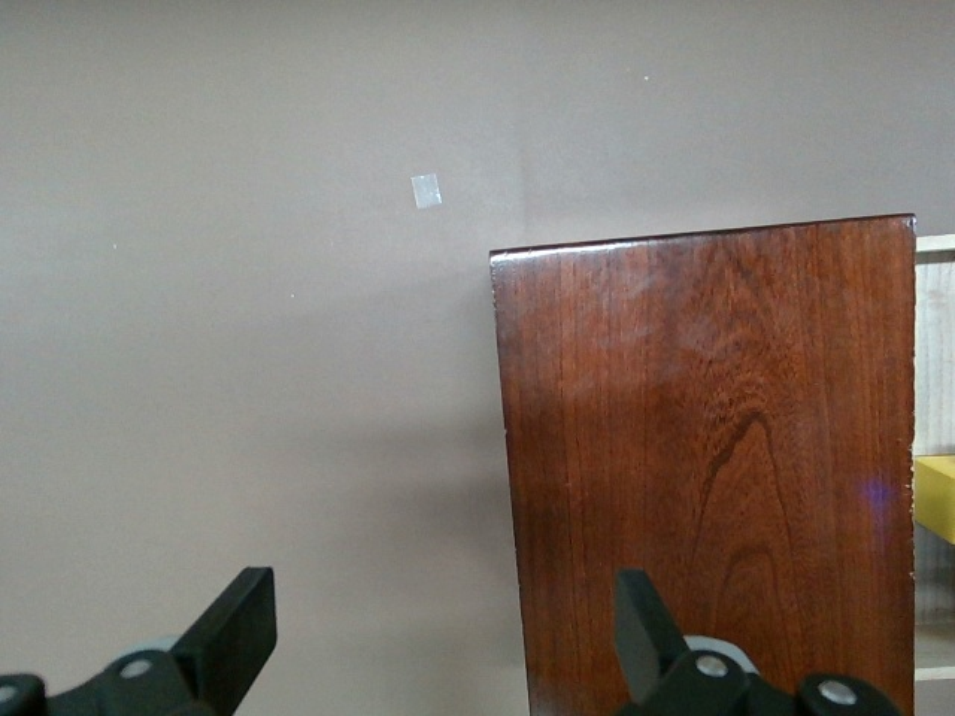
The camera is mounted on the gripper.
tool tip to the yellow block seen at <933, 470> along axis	25.3 centimeters
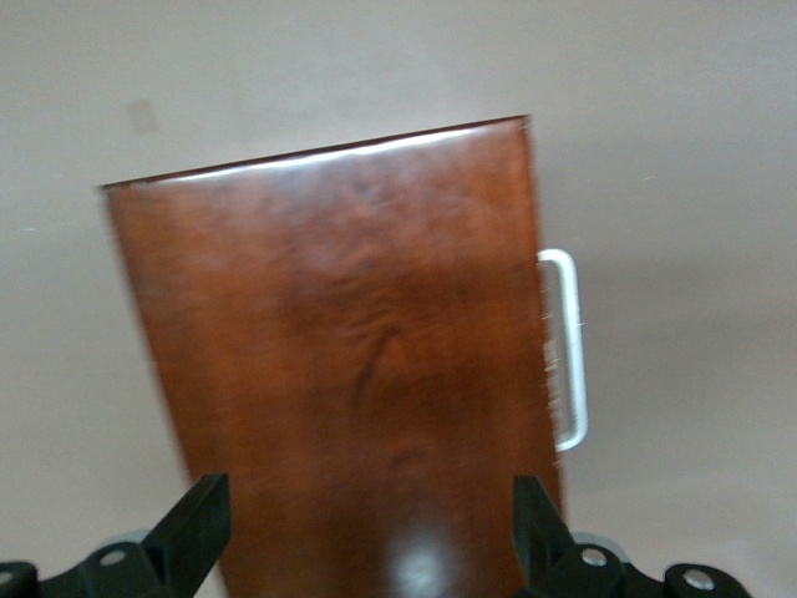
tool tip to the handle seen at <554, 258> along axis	35.3 centimeters
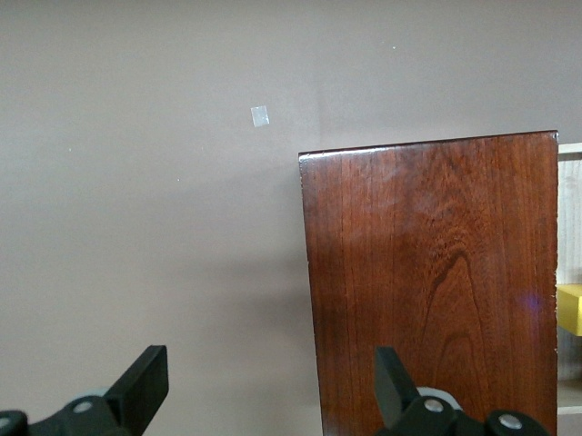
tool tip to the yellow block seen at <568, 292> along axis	25.5 centimeters
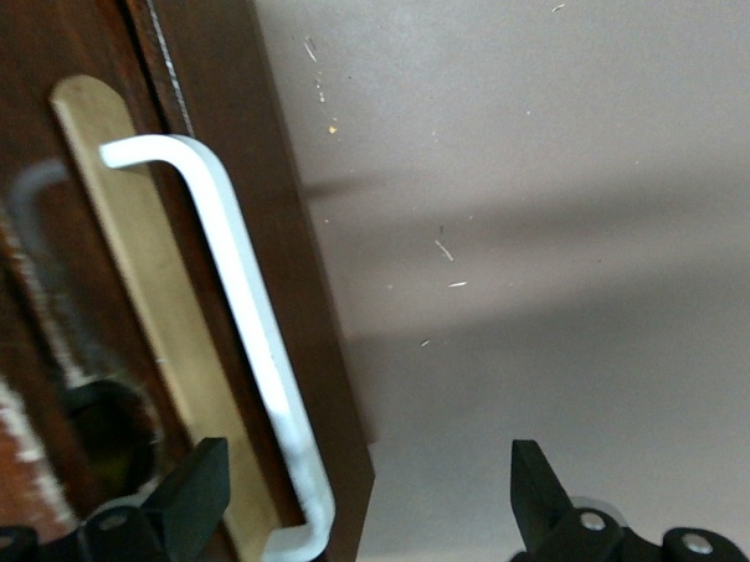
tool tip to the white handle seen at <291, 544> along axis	1.8 centimeters
